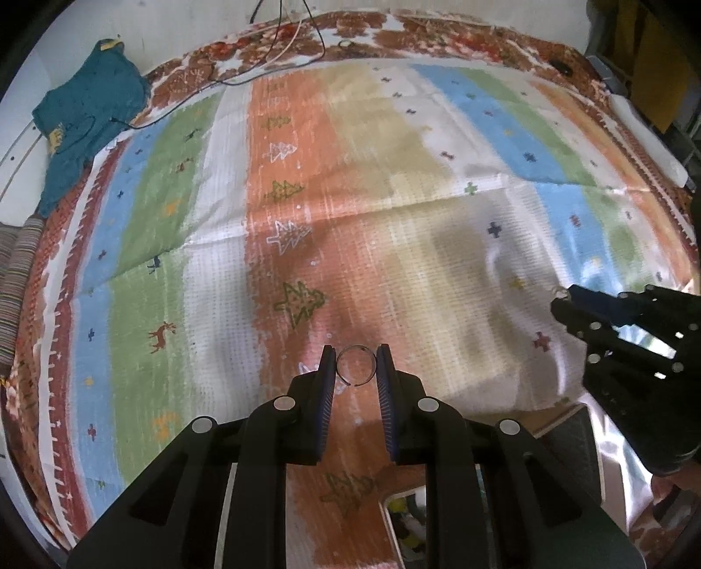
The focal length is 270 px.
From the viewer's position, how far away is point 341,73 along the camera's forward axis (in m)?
0.378

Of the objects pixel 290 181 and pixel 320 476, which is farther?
pixel 290 181

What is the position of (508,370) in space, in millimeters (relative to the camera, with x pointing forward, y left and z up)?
(186, -124, -66)

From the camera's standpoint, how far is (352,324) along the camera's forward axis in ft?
0.670

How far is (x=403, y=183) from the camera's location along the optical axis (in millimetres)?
258

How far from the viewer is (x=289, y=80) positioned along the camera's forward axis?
370 millimetres

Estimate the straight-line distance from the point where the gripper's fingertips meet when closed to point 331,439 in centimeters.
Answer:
8.2

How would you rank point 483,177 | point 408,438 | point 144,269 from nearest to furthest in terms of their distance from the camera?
point 408,438
point 144,269
point 483,177

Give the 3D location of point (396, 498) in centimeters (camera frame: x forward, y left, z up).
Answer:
(14.3, -2.8, -14.5)

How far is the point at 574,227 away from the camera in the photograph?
0.239m

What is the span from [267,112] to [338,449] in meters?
0.425

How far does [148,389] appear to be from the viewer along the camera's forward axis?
0.576 feet

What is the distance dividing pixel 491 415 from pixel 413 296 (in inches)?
4.57

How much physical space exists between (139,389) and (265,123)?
0.361 metres

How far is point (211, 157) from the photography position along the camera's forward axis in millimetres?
289

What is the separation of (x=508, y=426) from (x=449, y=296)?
6.23 inches

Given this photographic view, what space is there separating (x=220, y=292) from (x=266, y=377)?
0.086 m

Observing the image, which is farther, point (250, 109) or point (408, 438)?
point (250, 109)

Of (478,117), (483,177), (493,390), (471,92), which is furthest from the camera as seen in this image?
(471,92)

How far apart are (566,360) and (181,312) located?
0.345 m

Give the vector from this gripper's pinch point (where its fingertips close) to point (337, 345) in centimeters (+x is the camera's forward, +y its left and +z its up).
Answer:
(6.7, 1.3, -0.7)

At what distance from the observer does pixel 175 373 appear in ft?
0.602

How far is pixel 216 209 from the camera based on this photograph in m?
0.251

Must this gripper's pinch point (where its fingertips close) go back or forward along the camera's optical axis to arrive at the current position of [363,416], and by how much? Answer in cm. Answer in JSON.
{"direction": "forward", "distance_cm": 4.6}

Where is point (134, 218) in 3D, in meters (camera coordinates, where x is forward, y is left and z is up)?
(0.257, 0.290, 0.093)

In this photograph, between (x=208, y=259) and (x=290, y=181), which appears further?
(x=290, y=181)

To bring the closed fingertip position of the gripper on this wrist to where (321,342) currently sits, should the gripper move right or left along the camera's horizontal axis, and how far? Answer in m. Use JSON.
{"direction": "left", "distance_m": 0.025}
